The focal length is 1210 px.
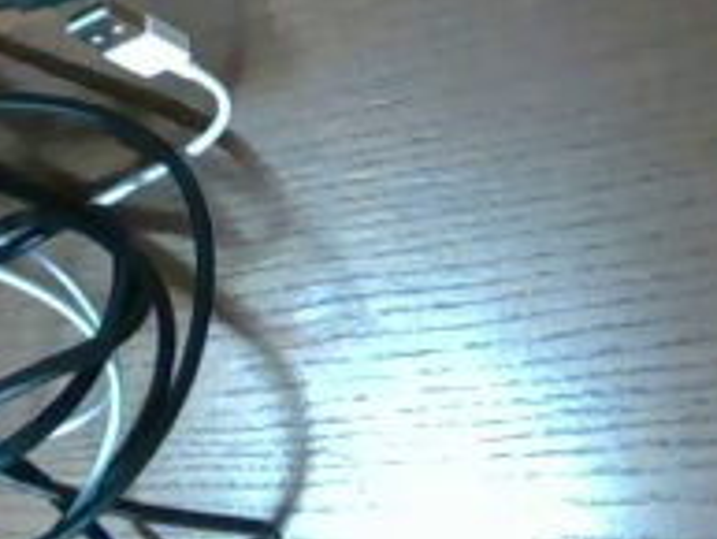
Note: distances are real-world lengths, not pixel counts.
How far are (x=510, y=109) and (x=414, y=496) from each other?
0.11m

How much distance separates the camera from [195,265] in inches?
12.48

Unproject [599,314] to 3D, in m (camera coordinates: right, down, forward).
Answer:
(0.055, 0.010, 0.306)

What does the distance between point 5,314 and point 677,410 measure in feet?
0.58

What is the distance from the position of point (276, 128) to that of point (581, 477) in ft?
0.38

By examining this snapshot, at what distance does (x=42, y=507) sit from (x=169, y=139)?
0.12 meters

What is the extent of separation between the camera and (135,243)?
316 mm

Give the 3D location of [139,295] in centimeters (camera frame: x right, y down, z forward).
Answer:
(-5.6, 0.7, 30.2)

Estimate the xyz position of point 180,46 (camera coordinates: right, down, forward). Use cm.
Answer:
(-4.4, -5.4, 29.1)

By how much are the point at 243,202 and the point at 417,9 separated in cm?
6.6

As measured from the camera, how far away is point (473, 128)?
0.30 meters

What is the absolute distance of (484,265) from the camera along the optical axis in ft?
1.01

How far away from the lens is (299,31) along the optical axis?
0.29 meters

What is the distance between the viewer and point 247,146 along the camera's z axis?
0.31 metres

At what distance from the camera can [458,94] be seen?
294 millimetres

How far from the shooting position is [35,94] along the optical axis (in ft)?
1.00

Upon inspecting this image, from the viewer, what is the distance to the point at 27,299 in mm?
334

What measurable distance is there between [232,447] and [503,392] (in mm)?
76
